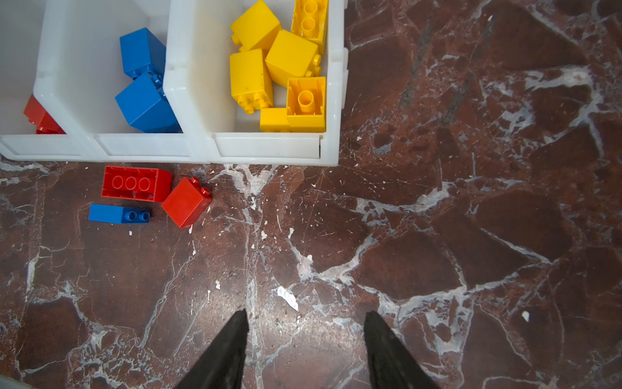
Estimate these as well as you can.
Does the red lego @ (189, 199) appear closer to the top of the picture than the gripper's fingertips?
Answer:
yes
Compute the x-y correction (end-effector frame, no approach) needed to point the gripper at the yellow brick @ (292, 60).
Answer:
0.7 centimetres left / 10.0 centimetres up
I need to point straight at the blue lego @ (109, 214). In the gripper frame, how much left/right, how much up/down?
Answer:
18.9 centimetres left / 2.5 centimetres down
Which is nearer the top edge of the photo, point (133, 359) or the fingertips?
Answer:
the fingertips
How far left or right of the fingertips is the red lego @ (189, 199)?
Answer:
11.3 centimetres left
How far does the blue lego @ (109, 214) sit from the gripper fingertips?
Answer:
22.8 centimetres
